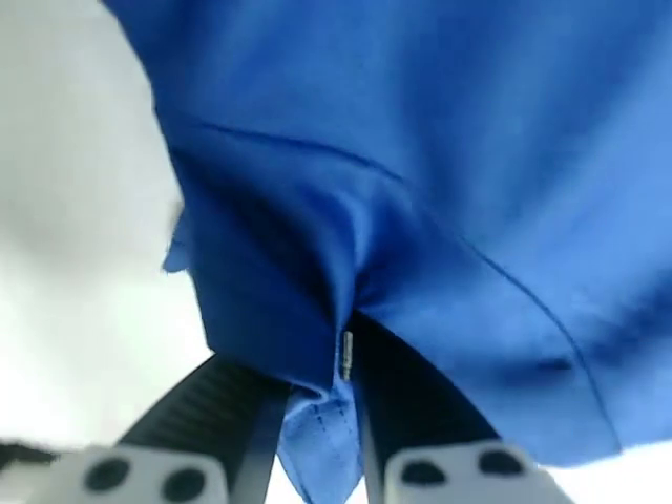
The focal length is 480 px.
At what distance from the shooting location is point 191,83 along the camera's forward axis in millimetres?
95

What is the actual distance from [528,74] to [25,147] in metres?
0.111

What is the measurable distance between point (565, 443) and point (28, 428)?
18.7 cm

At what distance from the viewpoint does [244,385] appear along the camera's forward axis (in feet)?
0.329

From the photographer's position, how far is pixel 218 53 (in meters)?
0.091

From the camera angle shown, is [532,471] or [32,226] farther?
[32,226]

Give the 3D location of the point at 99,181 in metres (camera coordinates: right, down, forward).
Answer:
(-0.055, -0.015, 0.113)

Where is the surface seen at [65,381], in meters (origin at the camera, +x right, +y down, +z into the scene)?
(-0.088, 0.045, 0.159)

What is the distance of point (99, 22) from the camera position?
9.4 centimetres

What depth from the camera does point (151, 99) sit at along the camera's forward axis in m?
0.100

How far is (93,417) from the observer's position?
16.9 cm

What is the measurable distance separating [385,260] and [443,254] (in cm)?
1.4

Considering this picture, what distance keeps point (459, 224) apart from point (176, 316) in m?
0.081

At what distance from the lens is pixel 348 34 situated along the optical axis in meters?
0.089

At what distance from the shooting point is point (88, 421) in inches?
6.74

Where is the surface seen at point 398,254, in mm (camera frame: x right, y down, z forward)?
(17, 2, 118)

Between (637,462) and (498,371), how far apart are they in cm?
5.6

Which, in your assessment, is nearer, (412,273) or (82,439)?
(412,273)

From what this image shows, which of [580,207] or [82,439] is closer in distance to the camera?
[580,207]

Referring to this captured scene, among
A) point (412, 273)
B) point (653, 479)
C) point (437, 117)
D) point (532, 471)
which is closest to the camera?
point (532, 471)

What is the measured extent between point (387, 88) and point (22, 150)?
85mm

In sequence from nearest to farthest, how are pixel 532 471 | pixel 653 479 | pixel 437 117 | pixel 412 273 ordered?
1. pixel 532 471
2. pixel 437 117
3. pixel 412 273
4. pixel 653 479

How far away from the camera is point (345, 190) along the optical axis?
10.8 cm
